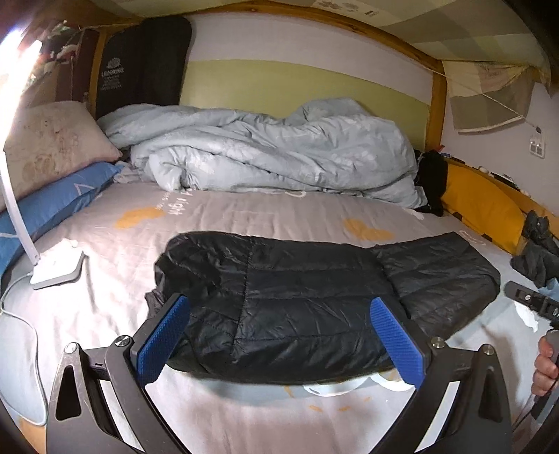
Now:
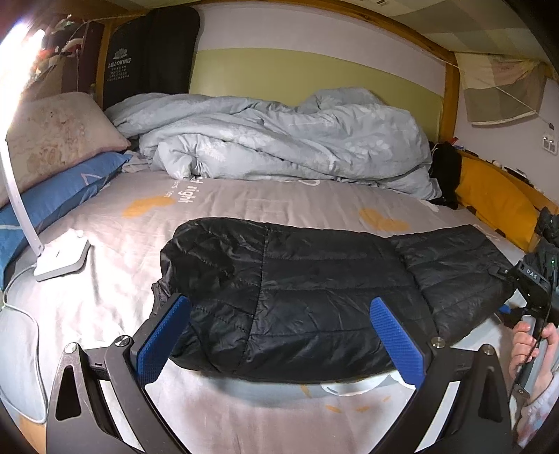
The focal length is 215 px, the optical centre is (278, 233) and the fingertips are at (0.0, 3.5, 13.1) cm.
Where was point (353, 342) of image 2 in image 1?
[330, 346]
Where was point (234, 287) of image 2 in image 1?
[221, 296]
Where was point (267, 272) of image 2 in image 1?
[250, 283]
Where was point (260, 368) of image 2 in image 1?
[245, 370]
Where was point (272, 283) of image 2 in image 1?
[255, 293]
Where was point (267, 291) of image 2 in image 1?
[251, 300]
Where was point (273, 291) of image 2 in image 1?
[256, 299]
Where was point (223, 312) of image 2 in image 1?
[211, 318]
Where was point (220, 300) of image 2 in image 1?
[208, 308]
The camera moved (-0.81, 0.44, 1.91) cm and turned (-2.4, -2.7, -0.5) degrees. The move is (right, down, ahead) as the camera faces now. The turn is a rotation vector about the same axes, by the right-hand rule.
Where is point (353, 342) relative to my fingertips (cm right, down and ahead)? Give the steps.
In image 1: (330, 346)
Lens distortion: too large to triangulate
Depth by eye ~ 15.2 cm
Right of the camera ~ 6.1 cm
Down from the camera ~ 8.9 cm
Offset = (right, down, depth) - fingertips = (6.1, 8.9, 15.2) - (0.0, 3.5, 13.1) = (6.1, 5.4, 2.1) cm
Would closing now pinch that exact spot? no
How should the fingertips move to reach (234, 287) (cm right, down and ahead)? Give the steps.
In image 1: (221, 296)
Lens distortion: small
Corrected for the turn = (221, 296) rotated by (2.4, 2.7, 0.5) degrees = (232, 285)
Shift in x = 232 - 234 = -2 px, too small to triangulate
Depth by eye ~ 18.4 cm
Right of the camera ~ -3.9 cm
Down from the camera ~ 4.8 cm
Offset = (right, down, depth) - fingertips = (-3.9, 4.8, 18.4) - (0.0, 3.5, 13.1) = (-3.9, 1.3, 5.3) cm
Would closing now pinch that exact spot? no
